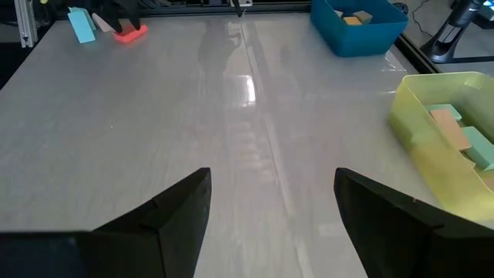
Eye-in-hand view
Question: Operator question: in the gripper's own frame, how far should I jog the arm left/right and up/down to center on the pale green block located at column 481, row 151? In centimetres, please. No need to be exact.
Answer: 29 cm to the right and 7 cm down

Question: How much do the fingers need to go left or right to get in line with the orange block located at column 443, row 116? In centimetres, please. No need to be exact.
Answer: 26 cm to the right

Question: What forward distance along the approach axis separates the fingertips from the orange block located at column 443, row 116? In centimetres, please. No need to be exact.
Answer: 24 cm

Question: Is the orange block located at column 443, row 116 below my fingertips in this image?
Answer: no

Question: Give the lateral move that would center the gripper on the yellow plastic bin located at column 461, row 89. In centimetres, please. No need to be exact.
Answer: 30 cm to the right

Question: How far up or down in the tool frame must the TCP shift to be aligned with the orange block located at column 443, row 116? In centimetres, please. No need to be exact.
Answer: 4 cm down

